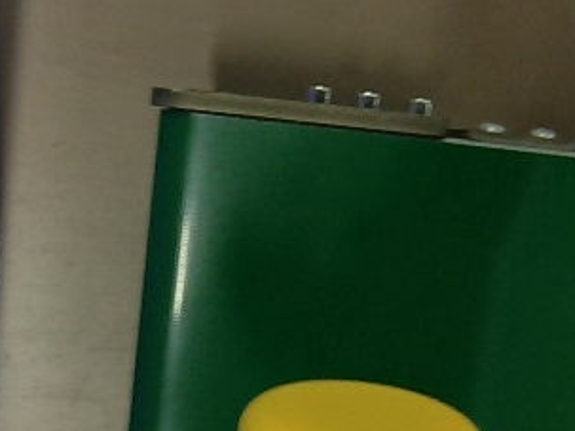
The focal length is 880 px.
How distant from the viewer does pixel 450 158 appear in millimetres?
246

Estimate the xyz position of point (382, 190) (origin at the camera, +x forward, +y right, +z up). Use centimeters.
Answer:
(24.7, 2.6, 0.7)

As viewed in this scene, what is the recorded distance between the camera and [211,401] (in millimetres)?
252

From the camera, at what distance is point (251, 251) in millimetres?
248

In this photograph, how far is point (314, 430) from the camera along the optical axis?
144 millimetres

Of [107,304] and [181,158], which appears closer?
[181,158]

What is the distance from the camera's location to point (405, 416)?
0.152 metres

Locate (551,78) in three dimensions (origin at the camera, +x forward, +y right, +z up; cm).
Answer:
(31.4, 9.2, 4.8)

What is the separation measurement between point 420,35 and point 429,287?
0.336ft

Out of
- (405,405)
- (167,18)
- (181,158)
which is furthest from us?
(167,18)

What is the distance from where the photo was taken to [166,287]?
249mm

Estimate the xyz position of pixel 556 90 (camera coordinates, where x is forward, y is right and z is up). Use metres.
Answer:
(0.314, 0.094, 0.044)

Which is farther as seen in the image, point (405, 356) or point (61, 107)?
point (61, 107)

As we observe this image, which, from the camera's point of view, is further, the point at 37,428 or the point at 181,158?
the point at 37,428

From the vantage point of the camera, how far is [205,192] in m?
0.245

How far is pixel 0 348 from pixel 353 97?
15.7 cm

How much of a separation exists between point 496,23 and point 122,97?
13.2 cm

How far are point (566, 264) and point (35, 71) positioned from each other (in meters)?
0.187

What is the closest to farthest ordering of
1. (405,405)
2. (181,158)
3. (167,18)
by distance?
(405,405) → (181,158) → (167,18)

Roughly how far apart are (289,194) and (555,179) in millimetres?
74

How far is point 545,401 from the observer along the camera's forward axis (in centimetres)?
25.6

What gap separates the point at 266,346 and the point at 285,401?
9.5 cm

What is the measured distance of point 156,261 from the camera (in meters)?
0.249
